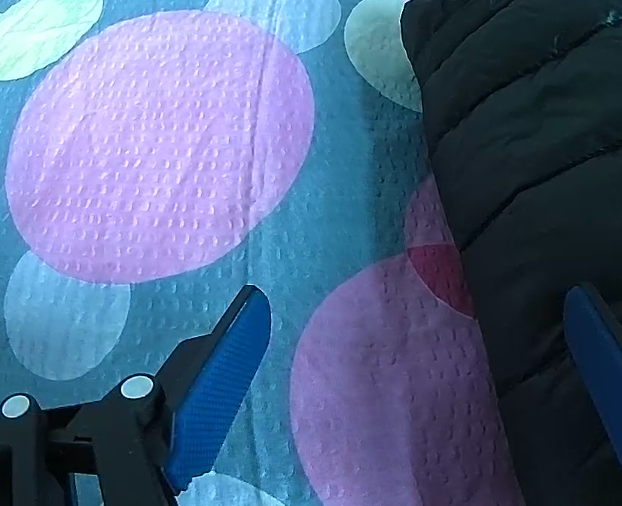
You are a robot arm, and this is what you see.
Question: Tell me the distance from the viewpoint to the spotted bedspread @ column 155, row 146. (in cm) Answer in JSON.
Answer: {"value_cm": 20.8}

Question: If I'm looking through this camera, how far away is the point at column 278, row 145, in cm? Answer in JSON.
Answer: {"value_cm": 21.1}

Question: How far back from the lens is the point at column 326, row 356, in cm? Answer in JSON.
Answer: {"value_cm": 16.5}

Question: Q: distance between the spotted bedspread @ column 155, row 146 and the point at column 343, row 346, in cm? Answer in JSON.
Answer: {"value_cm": 12.4}

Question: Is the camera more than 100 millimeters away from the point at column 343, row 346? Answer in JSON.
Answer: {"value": true}

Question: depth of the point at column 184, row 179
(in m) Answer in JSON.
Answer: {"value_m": 0.201}

